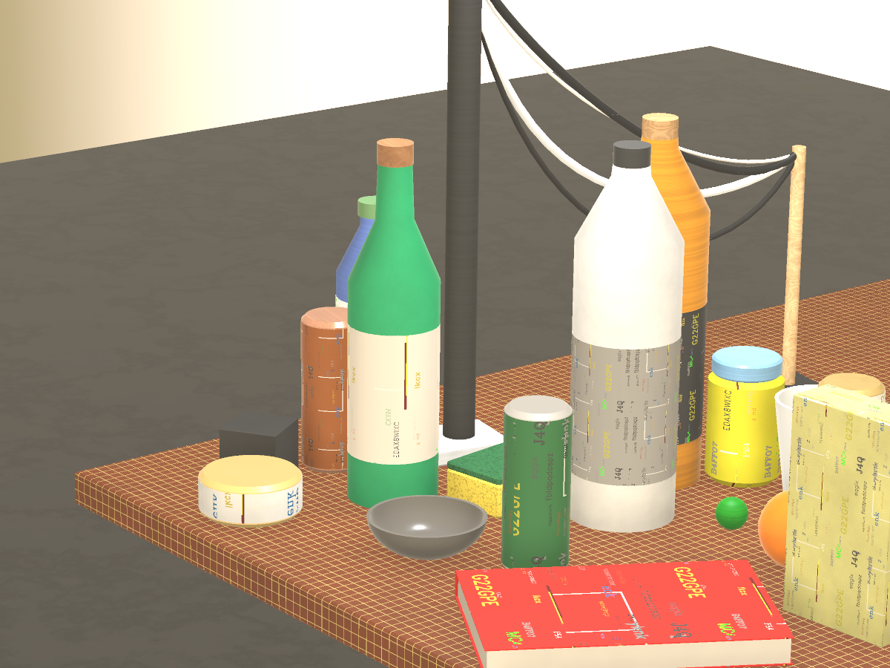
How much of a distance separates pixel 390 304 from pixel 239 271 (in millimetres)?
4067

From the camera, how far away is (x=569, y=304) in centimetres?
634.2

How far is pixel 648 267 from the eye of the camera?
2.44 metres

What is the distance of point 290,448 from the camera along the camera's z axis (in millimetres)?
2607

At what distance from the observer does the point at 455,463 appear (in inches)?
100.67

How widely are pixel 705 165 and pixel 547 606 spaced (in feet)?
1.87

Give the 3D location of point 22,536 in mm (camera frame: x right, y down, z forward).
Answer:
(-687, 329, 5055)

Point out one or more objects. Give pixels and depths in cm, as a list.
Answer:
- can [250, 490]: 249.7 cm
- bottle [393, 346]: 250.9 cm

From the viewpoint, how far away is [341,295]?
2.68 m

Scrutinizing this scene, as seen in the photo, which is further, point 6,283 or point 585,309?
point 6,283

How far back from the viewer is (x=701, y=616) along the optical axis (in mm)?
2286

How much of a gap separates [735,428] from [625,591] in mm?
305

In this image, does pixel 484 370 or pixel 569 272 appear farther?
pixel 569 272

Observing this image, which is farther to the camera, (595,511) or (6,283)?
(6,283)

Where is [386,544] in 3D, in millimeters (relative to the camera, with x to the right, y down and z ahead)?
(-46, 165, 2433)

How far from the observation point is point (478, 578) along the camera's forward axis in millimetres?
2352

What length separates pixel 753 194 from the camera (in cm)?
721.2

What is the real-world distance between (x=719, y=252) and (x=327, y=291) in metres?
0.90
